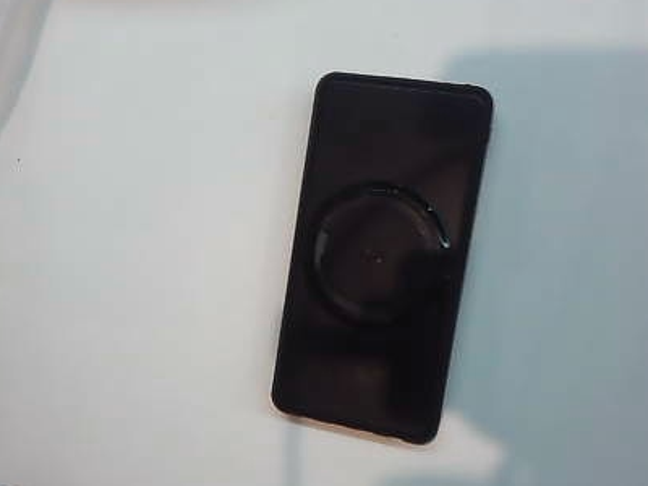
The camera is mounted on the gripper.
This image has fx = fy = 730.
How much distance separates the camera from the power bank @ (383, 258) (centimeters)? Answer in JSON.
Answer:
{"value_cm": 29.4}
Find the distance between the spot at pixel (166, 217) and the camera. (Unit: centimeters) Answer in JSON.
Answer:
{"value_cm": 33.2}
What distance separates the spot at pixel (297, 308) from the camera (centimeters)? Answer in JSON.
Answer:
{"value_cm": 30.4}
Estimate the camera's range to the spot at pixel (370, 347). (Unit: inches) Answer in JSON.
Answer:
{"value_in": 11.7}
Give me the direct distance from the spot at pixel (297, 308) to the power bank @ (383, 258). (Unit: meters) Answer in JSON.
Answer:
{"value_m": 0.042}
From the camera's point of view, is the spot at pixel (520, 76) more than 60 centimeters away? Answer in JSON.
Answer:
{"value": false}
